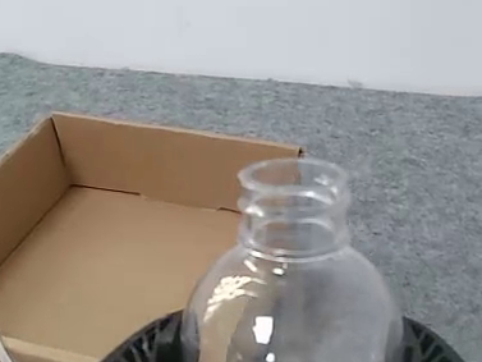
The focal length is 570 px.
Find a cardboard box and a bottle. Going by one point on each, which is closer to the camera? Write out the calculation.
Cardboard box: at (86, 237), depth ≈ 32.9 cm
Bottle: at (294, 325), depth ≈ 10.8 cm
Comparison: 10.8 < 32.9
Answer: bottle
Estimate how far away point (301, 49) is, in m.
0.449
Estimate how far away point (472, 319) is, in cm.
28.3
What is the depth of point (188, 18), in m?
0.451
